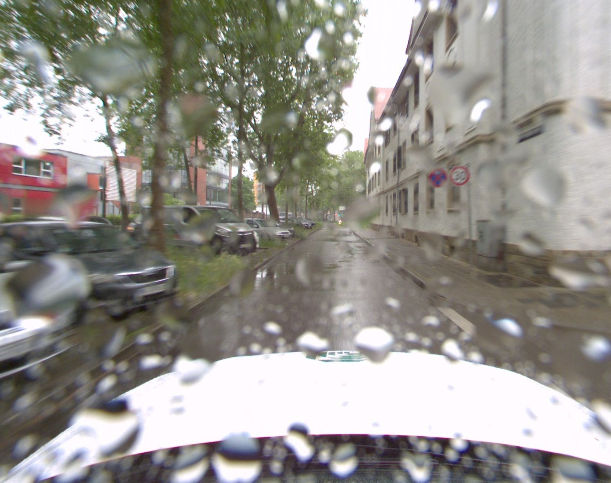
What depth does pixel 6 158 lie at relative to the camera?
3116 cm

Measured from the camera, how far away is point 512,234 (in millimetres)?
8822

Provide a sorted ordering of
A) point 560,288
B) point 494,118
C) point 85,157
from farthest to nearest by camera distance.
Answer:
point 85,157, point 494,118, point 560,288

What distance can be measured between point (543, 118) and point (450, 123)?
205 inches

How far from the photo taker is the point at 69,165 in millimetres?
37918

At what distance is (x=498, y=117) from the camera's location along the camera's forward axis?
950cm

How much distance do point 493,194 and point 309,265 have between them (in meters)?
5.71

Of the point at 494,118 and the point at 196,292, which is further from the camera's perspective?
the point at 494,118

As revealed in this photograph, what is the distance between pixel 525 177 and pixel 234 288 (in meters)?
7.55

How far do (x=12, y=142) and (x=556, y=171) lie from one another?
40.0m

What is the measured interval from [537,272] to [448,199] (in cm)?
582

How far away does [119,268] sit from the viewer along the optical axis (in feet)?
18.4

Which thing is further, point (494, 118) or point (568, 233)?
point (494, 118)

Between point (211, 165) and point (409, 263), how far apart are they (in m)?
26.6

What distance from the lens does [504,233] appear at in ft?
30.7

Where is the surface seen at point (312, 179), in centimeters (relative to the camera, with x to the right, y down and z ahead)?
(117, -907, 5324)

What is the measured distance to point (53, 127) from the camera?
17.8 m

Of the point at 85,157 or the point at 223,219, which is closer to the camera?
the point at 223,219

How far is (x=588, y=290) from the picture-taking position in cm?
647

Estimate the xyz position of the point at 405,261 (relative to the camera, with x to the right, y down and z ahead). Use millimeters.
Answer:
(3064, 595, 10949)

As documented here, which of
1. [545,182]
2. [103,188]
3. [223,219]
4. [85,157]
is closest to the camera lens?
[545,182]

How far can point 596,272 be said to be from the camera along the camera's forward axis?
7.04 metres

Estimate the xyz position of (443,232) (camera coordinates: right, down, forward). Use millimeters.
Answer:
(5374, -364, 13727)
